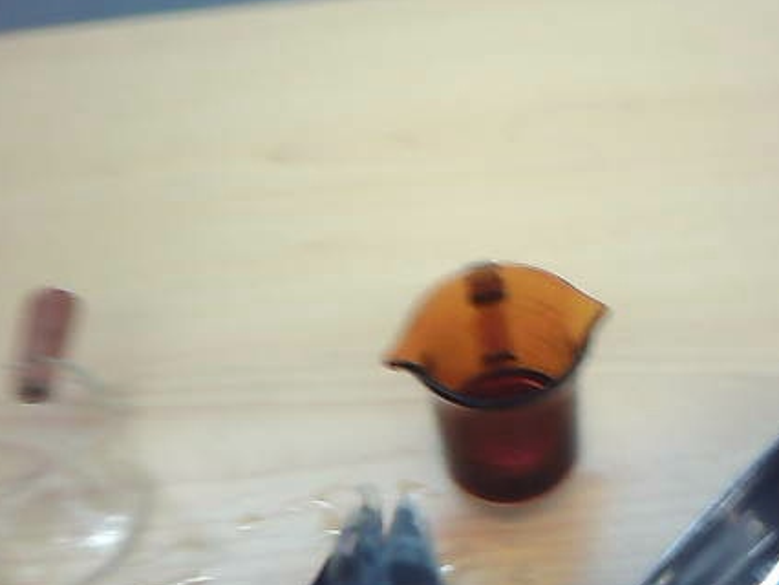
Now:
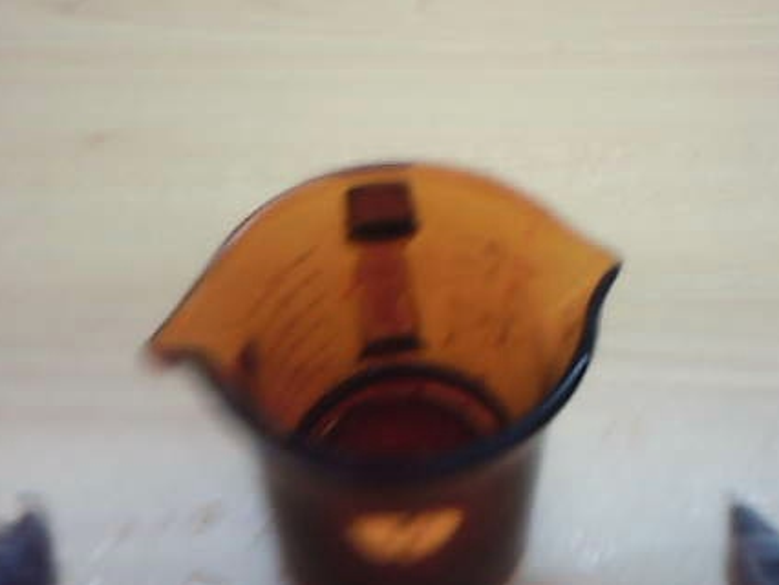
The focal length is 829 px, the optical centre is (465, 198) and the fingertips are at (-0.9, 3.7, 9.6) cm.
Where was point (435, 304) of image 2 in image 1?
[515, 334]
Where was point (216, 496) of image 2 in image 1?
[410, 440]
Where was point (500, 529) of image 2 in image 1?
[556, 442]
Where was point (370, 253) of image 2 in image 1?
[482, 310]
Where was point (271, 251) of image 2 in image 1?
[434, 312]
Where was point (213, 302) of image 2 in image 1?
[409, 339]
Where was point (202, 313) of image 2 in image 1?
[405, 345]
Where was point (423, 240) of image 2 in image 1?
[507, 302]
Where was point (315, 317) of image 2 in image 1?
[458, 344]
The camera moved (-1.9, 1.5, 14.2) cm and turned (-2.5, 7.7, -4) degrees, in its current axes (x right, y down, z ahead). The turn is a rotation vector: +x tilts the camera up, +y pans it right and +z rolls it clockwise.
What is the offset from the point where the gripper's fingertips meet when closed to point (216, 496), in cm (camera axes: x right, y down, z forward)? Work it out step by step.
In image 1: (410, 440)
Lens distortion: small
Corrected for the turn = (410, 440) rotated by (2.5, -7.7, 4) degrees = (282, 397)
Disparity in y = 397 − 496 = -99 px
Pixels from centre = 397 − 198 = 199 px
Depth = (focal length × move down − pixels from centre × move ahead) / disparity = (829 × 1.5 − 199 × 14.2) / (-99) = (1243.5 − 2825.8) / (-99) = -1582.3 / (-99) = 16.0 cm
Right of the camera = (x − centre x) × depth / focal length = (216 − 465) × 16.0 / 829 = -4.8 cm
Down from the camera = (y − centre y) × depth / focal length = (496 − 198) × 16.0 / 829 = 5.8 cm
From the fingertips = (right, down, depth) − fingertips = (-4.8, 5.8, 16.0) − (-0.9, 3.7, 9.6) = (-3.9, 2.1, 6.4) cm
Between the fingers? no
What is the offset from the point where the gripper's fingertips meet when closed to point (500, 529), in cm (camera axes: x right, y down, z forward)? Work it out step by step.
In image 1: (556, 442)
Lens distortion: small
Corrected for the turn = (556, 442) rotated by (2.5, -7.7, 4) degrees = (428, 404)
Disparity in y = 404 − 529 = -125 px
Pixels from centre = 404 − 198 = 206 px
Depth = (focal length × move down − pixels from centre × move ahead) / disparity = (829 × 1.5 − 206 × 14.2) / (-125) = (1243.5 − 2925.2) / (-125) = -1681.7 / (-125) = 13.5 cm
Right of the camera = (x − centre x) × depth / focal length = (500 − 465) × 13.5 / 829 = 0.6 cm
Down from the camera = (y − centre y) × depth / focal length = (529 − 198) × 13.5 / 829 = 5.4 cm
From the fingertips = (right, down, depth) − fingertips = (0.6, 5.4, 13.5) − (-0.9, 3.7, 9.6) = (1.5, 1.7, 3.9) cm
Between the fingers? no
